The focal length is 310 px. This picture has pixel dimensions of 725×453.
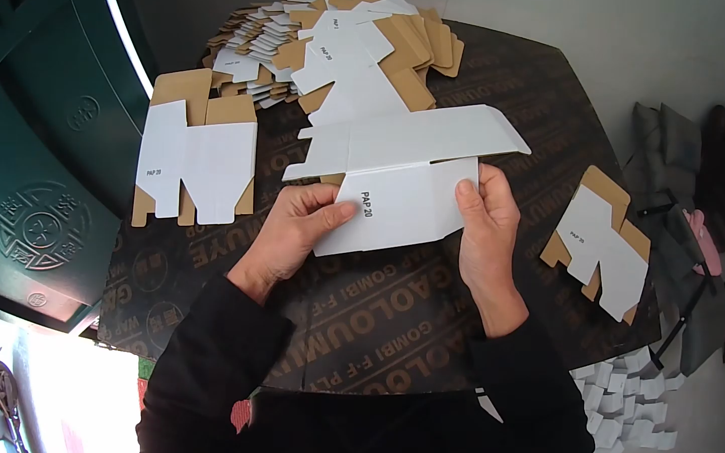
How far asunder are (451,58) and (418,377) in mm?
558

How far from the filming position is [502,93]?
530mm

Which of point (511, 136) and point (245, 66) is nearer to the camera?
point (511, 136)

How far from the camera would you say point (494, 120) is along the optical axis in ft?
1.035

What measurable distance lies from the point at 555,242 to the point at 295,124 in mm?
435

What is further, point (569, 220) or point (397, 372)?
point (569, 220)

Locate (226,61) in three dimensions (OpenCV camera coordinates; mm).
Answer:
(-250, -288, 455)

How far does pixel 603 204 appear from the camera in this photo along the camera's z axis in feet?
1.388

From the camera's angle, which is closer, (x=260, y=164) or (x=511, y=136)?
(x=511, y=136)

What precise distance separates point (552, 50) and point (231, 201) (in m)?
0.863

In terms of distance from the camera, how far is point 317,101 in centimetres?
41.1

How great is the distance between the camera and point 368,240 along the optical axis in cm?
32.7

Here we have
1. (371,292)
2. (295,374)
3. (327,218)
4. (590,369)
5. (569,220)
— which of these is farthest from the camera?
(590,369)

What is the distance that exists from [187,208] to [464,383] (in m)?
0.418

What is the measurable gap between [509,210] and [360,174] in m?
0.148

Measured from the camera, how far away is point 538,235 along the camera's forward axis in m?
0.410

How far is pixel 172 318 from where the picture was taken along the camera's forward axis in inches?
12.73

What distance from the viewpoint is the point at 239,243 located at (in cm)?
37.6

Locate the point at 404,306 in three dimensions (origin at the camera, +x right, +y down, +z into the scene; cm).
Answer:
(4.9, 9.7, 36.0)

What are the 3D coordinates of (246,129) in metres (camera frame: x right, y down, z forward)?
(-0.167, -0.134, 0.402)

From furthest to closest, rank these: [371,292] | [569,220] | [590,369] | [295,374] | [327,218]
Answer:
[590,369]
[569,220]
[371,292]
[295,374]
[327,218]

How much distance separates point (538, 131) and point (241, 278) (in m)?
0.551

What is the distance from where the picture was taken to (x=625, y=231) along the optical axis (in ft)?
1.302
